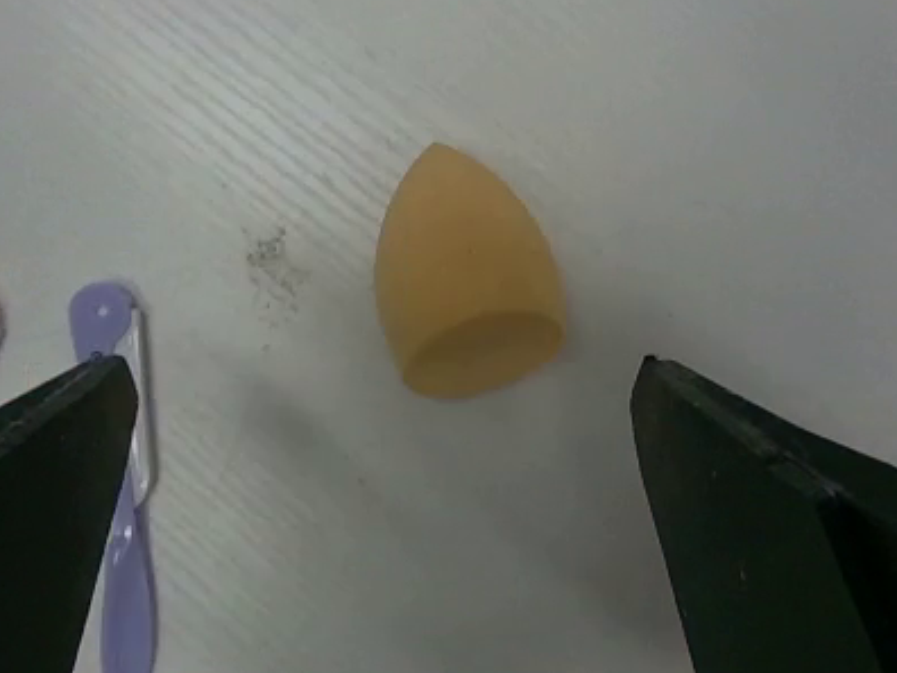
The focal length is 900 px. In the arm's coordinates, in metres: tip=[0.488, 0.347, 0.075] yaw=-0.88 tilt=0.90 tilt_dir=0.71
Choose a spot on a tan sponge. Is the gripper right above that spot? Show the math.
Tan sponge: pixel (465, 277)
Where the gripper would land: (384, 356)
Offset right in the picture ≈ 0.016 m
Offset up in the picture ≈ 0.016 m
Picture right, in the arm's axes = (cos(yaw), sin(yaw)) = (cos(-0.88), sin(-0.88)) = (0.637, -0.771)
Picture up, in the arm's axes = (-sin(yaw), cos(yaw)) = (0.771, 0.637)
Move = offset right * picture right + offset up * picture up = 0.016 * (0.637, -0.771) + 0.016 * (0.771, 0.637) = (0.023, -0.002) m
New position = tip + move = (0.488, 0.347) + (0.023, -0.002) = (0.511, 0.345) m
Length of the move = sqrt(0.023^2 + (-0.002)^2) = 0.023 m
Lined up (within 0.02 m)? 0.023 >= 0.02, so no
